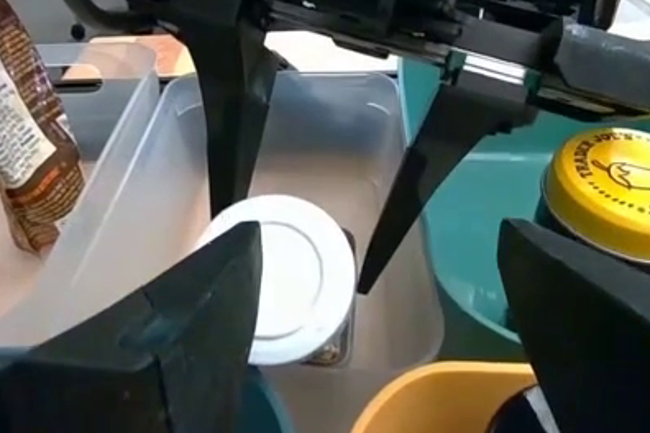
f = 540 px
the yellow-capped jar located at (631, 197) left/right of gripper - right
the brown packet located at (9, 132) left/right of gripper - left
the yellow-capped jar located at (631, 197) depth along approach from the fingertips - 1.6 inches
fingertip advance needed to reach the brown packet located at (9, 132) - 5.4 inches
